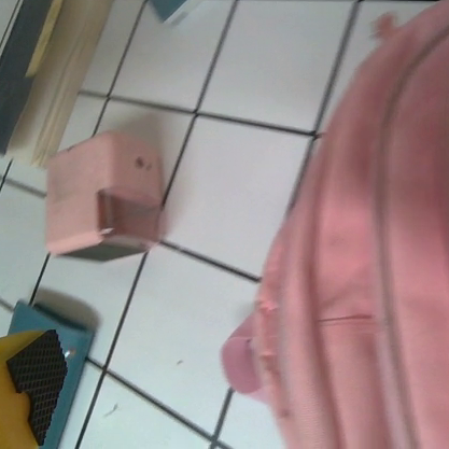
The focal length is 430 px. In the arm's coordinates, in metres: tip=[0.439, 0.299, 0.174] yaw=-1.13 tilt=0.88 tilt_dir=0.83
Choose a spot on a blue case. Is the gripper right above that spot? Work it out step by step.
Blue case: pixel (76, 336)
Going straight down, the gripper lands at: (361, 345)
Offset right in the picture ≈ -0.218 m
Offset up in the picture ≈ 0.008 m
Picture right, in the arm's axes = (cos(yaw), sin(yaw)) = (cos(-1.13), sin(-1.13)) = (0.427, -0.904)
Picture up, in the arm's axes = (-sin(yaw), cos(yaw)) = (0.904, 0.427)
Move = offset right × picture right + offset up × picture up = -0.218 × (0.427, -0.904) + 0.008 × (0.904, 0.427) = (-0.086, 0.200) m
New position = tip + move = (0.439, 0.299) + (-0.086, 0.200) = (0.353, 0.499) m
Length of the move = √((-0.086)² + 0.200²) = 0.218 m
Lined up (within 0.02 m)? 0.218 ≥ 0.02, so no
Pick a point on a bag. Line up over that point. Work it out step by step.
Bag: pixel (445, 216)
Going straight down, the gripper lands at: (361, 345)
Offset right in the picture ≈ 0.038 m
Offset up in the picture ≈ 0.048 m
Picture right, in the arm's axes = (cos(yaw), sin(yaw)) = (cos(-1.13), sin(-1.13)) = (0.427, -0.904)
Picture up, in the arm's axes = (-sin(yaw), cos(yaw)) = (0.904, 0.427)
Move = offset right × picture right + offset up × picture up = 0.038 × (0.427, -0.904) + 0.048 × (0.904, 0.427) = (0.060, -0.014) m
New position = tip + move = (0.439, 0.299) + (0.060, -0.014) = (0.499, 0.285) m
Length of the move = √(0.060² + (-0.014)²) = 0.062 m
Lined up before moving (within 0.02 m)? 0.062 ≥ 0.02, so no
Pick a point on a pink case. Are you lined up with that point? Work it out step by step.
Pink case: pixel (104, 180)
Going straight down, the gripper lands at: (361, 345)
Offset right in the picture ≈ -0.156 m
Offset up in the picture ≈ 0.102 m
Picture right, in the arm's axes = (cos(yaw), sin(yaw)) = (cos(-1.13), sin(-1.13)) = (0.427, -0.904)
Picture up, in the arm's axes = (-sin(yaw), cos(yaw)) = (0.904, 0.427)
Move = offset right × picture right + offset up × picture up = -0.156 × (0.427, -0.904) + 0.102 × (0.904, 0.427) = (0.026, 0.185) m
New position = tip + move = (0.439, 0.299) + (0.026, 0.185) = (0.465, 0.484) m
Length of the move = √(0.026² + 0.185²) = 0.187 m
Lined up (within 0.02 m)? 0.187 ≥ 0.02, so no
